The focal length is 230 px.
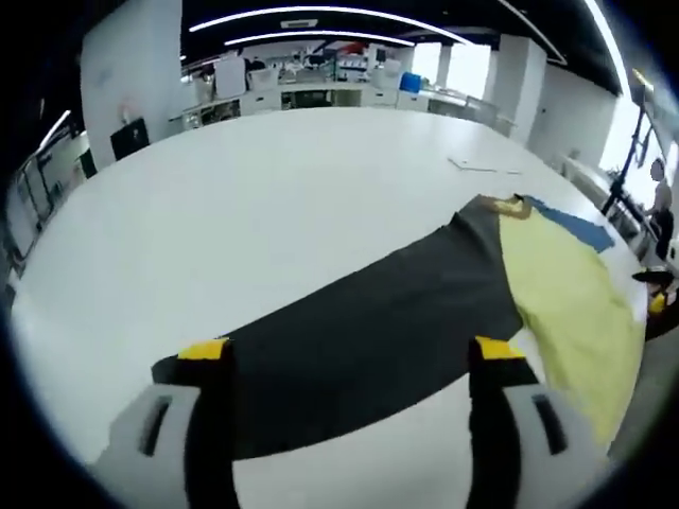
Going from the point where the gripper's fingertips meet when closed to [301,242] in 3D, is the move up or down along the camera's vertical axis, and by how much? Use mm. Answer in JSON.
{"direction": "up", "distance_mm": 57}

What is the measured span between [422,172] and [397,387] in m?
0.339

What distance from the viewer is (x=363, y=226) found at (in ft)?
0.811

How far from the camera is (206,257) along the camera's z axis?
0.666 ft

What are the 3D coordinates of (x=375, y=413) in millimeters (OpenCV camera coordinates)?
(17, 107, 116)

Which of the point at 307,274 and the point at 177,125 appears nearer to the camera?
the point at 307,274

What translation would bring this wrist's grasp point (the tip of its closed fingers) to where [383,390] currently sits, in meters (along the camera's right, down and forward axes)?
(0.026, 0.045, 0.003)

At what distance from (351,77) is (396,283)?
627.8cm

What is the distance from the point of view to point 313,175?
0.326m

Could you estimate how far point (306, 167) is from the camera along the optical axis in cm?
34.8

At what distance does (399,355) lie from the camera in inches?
5.71

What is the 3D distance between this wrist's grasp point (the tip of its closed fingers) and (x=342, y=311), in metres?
0.046

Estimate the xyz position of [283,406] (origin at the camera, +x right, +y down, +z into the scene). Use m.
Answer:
(-0.043, 0.103, 0.115)

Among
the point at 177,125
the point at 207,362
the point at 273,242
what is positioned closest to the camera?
the point at 207,362

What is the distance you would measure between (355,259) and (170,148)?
0.737 metres

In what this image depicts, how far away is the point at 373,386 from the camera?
129 millimetres

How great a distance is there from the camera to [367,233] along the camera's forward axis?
0.783ft

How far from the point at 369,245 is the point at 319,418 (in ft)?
0.541

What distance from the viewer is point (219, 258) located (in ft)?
0.667

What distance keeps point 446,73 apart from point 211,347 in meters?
7.111

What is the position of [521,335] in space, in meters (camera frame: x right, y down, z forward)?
(0.162, 0.082, 0.152)

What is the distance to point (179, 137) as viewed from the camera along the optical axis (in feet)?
1.931

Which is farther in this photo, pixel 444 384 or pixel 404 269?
pixel 404 269

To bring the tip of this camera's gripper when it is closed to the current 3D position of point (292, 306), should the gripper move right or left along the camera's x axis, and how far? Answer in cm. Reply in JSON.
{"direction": "left", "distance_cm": 4.3}

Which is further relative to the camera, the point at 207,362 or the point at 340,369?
the point at 340,369

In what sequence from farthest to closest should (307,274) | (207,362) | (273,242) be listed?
(273,242) → (307,274) → (207,362)

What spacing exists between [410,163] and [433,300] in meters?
0.287
